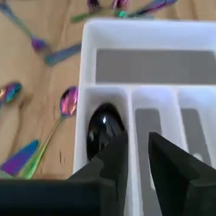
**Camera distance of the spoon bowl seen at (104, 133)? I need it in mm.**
~237 millimeters

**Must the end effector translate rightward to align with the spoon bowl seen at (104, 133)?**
nope

